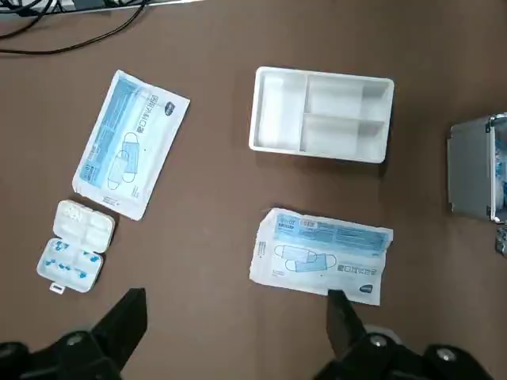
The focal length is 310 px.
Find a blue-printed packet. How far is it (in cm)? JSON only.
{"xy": [141, 115], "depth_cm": 56.0}
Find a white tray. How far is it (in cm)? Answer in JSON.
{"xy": [315, 114], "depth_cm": 55.3}
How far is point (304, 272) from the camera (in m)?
0.560
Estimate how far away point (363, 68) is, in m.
0.549
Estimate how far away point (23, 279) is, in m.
0.596
